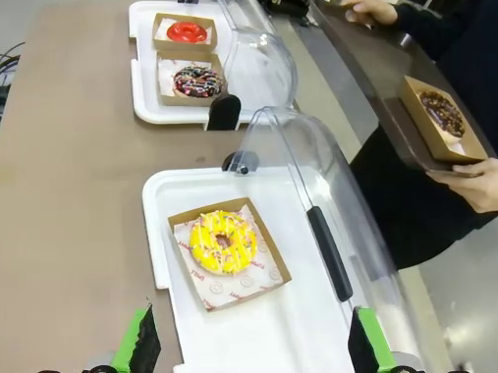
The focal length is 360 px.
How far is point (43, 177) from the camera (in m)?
0.487
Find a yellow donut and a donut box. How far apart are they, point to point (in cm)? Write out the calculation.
Yellow donut: at (222, 241), depth ≈ 49.4 cm
Donut box: at (266, 274), depth ≈ 49.6 cm
Gap across the image ≈ 7.7 cm
Depth gap = 49.6 - 49.4 = 0.2 cm
Distance = √(gap across the image² + depth gap²) = √(7.7² + 0.2²) = 7.7 cm
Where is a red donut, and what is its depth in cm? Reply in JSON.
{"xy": [188, 32], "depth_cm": 72.0}
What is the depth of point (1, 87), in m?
0.685
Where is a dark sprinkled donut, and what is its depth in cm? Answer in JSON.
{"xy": [193, 81], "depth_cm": 61.9}
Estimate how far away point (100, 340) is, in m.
0.400
